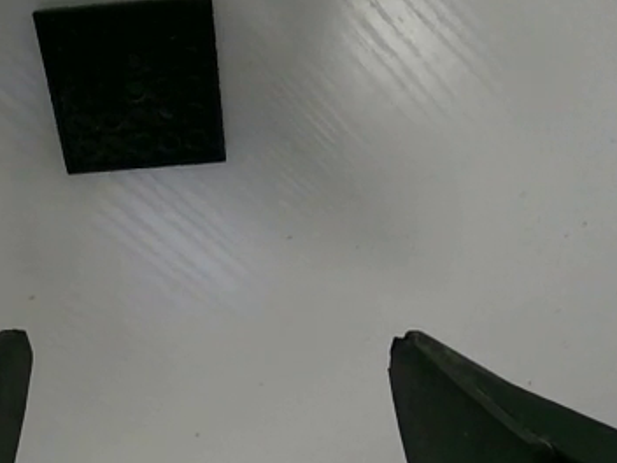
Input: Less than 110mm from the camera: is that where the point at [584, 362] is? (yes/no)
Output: No.
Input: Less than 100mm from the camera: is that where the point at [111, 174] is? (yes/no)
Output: No.
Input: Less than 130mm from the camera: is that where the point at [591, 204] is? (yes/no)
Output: No.
